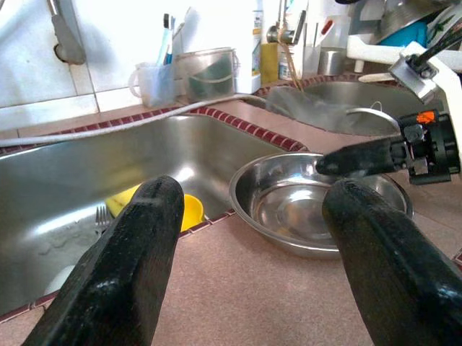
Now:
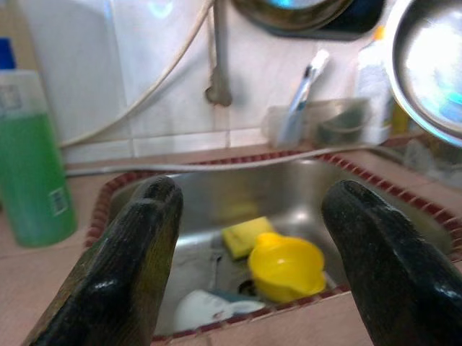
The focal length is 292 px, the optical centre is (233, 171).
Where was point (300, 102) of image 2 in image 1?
[166, 56]
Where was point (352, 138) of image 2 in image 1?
[224, 88]
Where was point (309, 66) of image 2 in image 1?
[166, 15]
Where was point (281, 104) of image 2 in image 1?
[147, 59]
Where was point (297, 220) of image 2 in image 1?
[184, 177]
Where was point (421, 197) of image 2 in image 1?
[281, 134]
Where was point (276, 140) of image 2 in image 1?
[150, 98]
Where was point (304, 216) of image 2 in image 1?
[190, 172]
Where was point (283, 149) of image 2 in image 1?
[158, 107]
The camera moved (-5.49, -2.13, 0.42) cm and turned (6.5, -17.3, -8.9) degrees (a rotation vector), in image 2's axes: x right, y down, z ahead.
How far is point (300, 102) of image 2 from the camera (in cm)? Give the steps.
In image 1: (166, 56)
Lens distortion: small
Without the rotation = (166, 56) rotated by (-6.5, 17.3, 8.9) degrees = (271, 92)
Shift in x = 271 - 300 = -29 px
Pixels from centre = 271 - 233 = 38 px
Depth = (focal length * move right - pixels from centre * move ahead) / shift = (292 * (-5.49) - 38 * 0.42) / (-29) = (-1603.08 - 15.96) / (-29) = -1619.04 / (-29) = 55.8 cm
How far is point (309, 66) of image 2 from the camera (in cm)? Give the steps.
In image 1: (166, 15)
Lens distortion: small
Without the rotation = (166, 15) rotated by (-6.5, 17.3, 8.9) degrees = (277, 56)
Shift in x = 277 - 309 = -32 px
Pixels from centre = 277 - 233 = 44 px
Depth = (focal length * move right - pixels from centre * move ahead) / shift = (292 * (-5.49) - 44 * 0.42) / (-32) = (-1603.08 - 18.48) / (-32) = -1621.56 / (-32) = 50.7 cm
